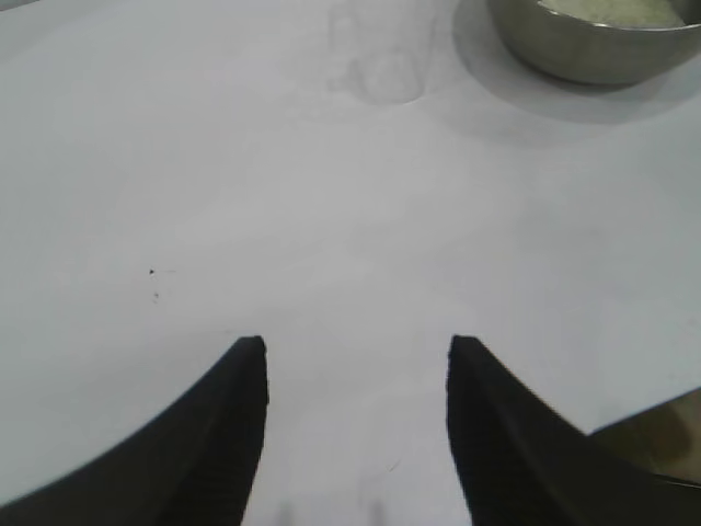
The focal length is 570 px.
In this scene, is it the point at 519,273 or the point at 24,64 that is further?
the point at 24,64

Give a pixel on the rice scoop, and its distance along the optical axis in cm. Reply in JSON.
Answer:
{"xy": [378, 54], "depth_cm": 48.9}

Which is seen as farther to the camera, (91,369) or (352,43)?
(352,43)

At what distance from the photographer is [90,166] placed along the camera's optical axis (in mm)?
443

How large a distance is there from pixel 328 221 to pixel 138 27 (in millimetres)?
281

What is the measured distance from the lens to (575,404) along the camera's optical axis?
1.090 feet

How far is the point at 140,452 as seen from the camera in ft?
0.252

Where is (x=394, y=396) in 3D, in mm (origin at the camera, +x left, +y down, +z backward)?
(-22, 89, -341)

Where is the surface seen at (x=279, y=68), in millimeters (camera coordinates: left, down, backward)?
(67, -154, -486)

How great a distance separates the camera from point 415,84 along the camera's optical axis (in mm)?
469

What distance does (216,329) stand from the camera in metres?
0.368

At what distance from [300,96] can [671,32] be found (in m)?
0.270

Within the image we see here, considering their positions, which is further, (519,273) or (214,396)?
(519,273)

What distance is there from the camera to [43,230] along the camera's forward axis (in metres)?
0.415

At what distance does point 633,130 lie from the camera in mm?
434

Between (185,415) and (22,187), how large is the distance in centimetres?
42.5

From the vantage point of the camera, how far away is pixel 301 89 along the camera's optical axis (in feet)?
1.552

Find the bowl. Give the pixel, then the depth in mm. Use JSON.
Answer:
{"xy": [596, 45], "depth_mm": 396}

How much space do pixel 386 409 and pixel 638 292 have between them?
18.0 centimetres
